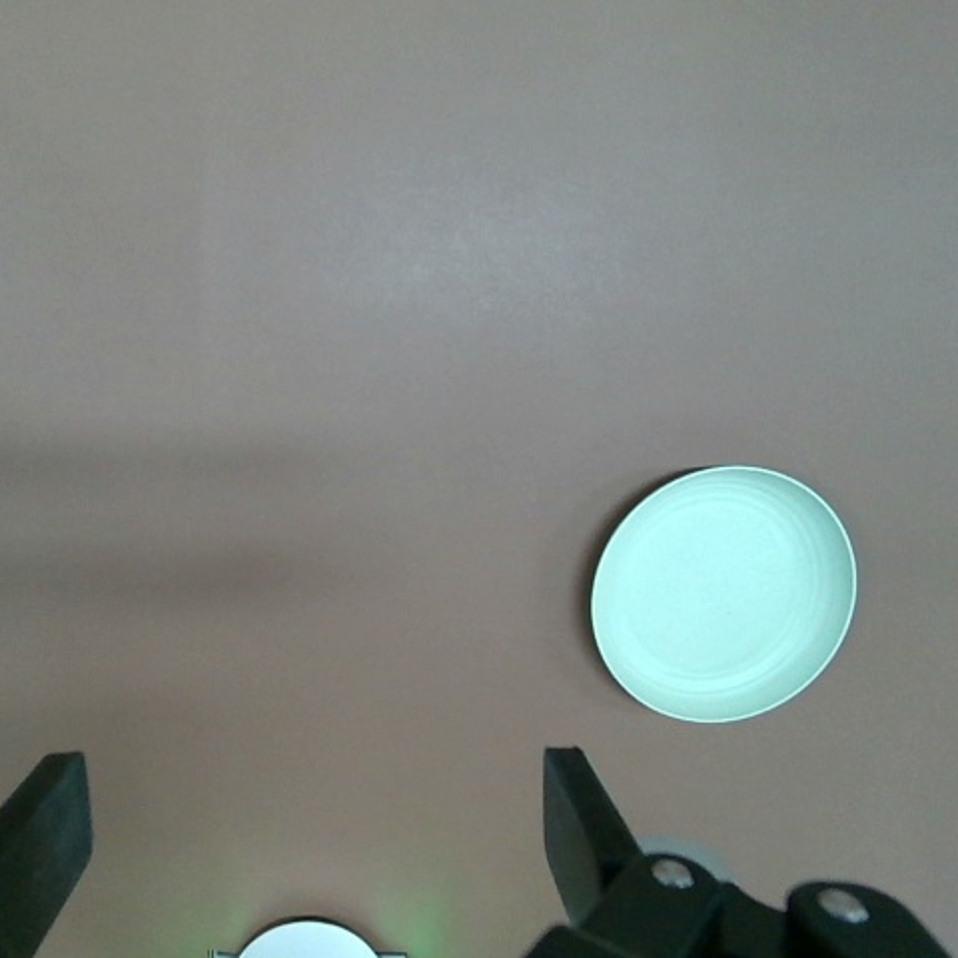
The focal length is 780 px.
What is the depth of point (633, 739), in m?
0.686
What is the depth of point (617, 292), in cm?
60.7
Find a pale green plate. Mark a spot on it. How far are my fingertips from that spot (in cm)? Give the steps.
Where the fingertips would meet: pixel (317, 763), depth ≈ 16.4 cm
Pale green plate: pixel (725, 579), depth ≈ 65.3 cm
Forward = object depth - fingertip depth = 65.3 - 16.4 = 48.9 cm
Right of the fingertips ≈ 31.4 cm
Down from the fingertips ≈ 2.3 cm
Total distance = √(forward² + right² + down²) = √(48.9² + 31.4² + 2.3²) = 58.2 cm
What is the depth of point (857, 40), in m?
0.571
